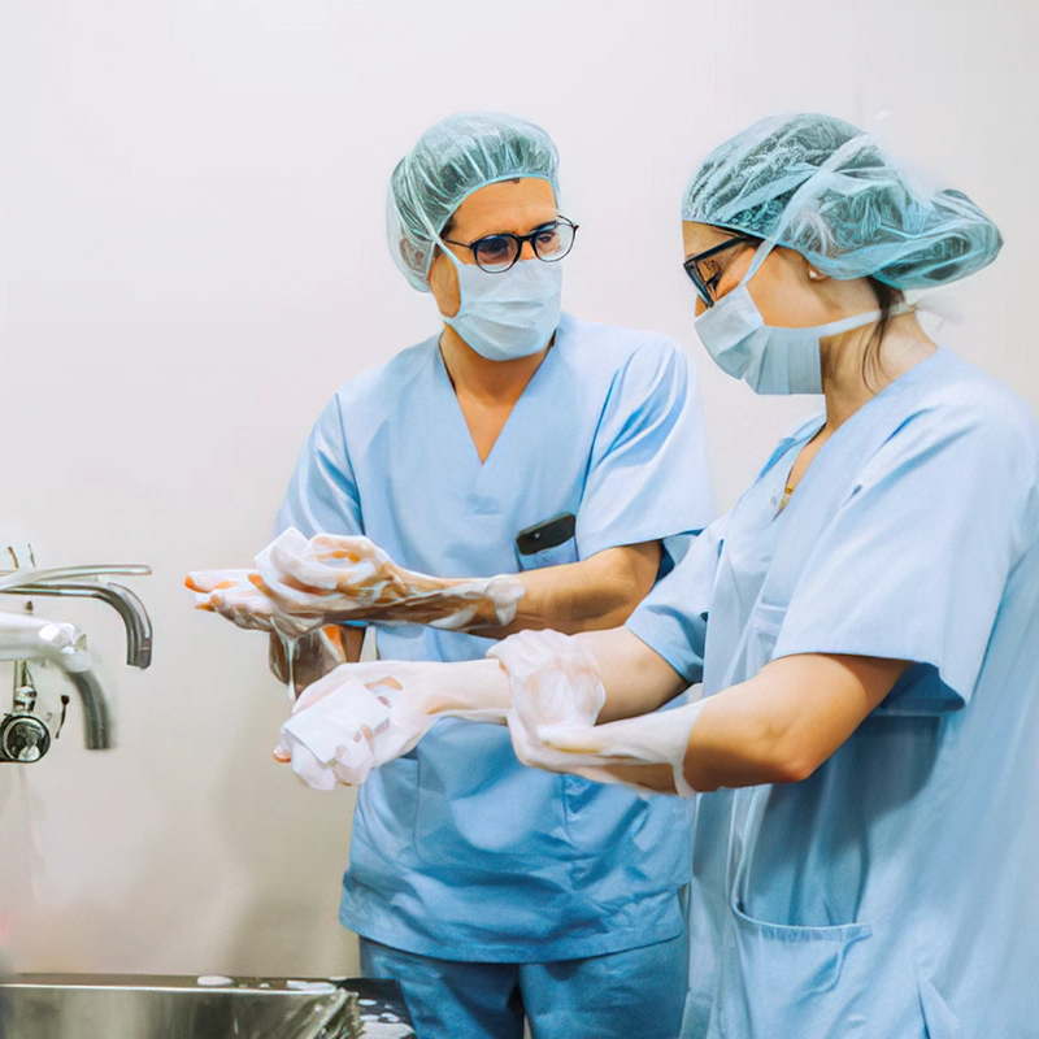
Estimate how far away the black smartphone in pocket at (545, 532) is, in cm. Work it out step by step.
Endpoints: (516, 545), (575, 525)
Real span: about 8.2 cm
Span in pixels = sqrt((575 - 516)^2 + (545 - 525)^2) = 62 px
Focal length: about 1190 px
Distance = focal length * real span / span in pixels = 1190 * 8.2 / 62 = 157.4 cm
